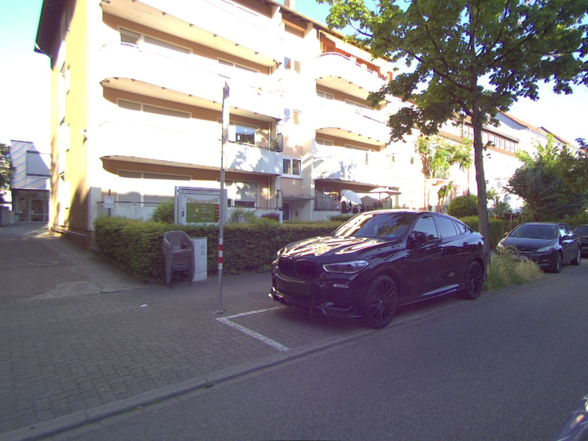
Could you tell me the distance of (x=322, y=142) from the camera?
70.6ft

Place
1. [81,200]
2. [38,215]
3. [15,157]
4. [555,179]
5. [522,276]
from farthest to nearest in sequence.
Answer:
1. [38,215]
2. [15,157]
3. [555,179]
4. [81,200]
5. [522,276]

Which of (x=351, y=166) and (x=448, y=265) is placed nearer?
(x=448, y=265)

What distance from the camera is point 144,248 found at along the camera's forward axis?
28.1ft

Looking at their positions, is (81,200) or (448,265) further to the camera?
(81,200)

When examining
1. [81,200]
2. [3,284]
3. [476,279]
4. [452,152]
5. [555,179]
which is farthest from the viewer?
[452,152]

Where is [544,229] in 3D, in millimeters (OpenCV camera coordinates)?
(9537, 321, 13668)

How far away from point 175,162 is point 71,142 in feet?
19.0

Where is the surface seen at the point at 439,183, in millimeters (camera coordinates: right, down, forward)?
(11770, -2916, 29241)

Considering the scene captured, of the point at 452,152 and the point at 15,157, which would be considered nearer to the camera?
the point at 452,152

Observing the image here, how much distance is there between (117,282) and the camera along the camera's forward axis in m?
8.36

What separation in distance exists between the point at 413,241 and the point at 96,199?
12.2 m

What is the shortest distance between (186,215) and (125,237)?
1.69 m

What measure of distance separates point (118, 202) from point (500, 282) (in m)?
13.4

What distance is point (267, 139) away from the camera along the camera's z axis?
19.0m

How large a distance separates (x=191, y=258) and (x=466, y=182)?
30.3 meters

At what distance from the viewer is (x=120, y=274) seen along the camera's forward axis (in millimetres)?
9336

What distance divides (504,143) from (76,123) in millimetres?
41026

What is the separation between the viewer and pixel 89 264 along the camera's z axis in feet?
35.4

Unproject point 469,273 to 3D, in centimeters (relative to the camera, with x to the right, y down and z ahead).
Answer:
(334, 97, 687)

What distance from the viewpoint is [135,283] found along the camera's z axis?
8.30 metres

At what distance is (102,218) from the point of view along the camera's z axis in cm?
1154

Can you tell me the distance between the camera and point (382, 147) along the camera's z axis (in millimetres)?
24681
